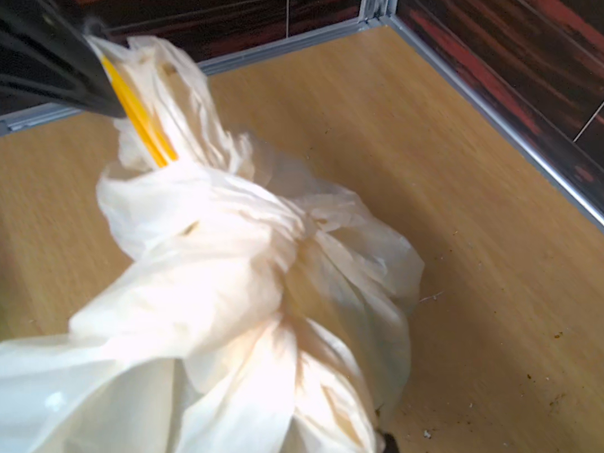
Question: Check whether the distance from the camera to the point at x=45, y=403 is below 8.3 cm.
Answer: no

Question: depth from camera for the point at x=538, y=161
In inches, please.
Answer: 22.1 in

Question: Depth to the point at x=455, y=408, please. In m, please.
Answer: 0.364 m

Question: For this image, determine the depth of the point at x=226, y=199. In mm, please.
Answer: 113 mm

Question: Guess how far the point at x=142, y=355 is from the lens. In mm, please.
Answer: 96 mm

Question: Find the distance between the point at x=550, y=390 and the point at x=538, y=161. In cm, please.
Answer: 34.4 cm

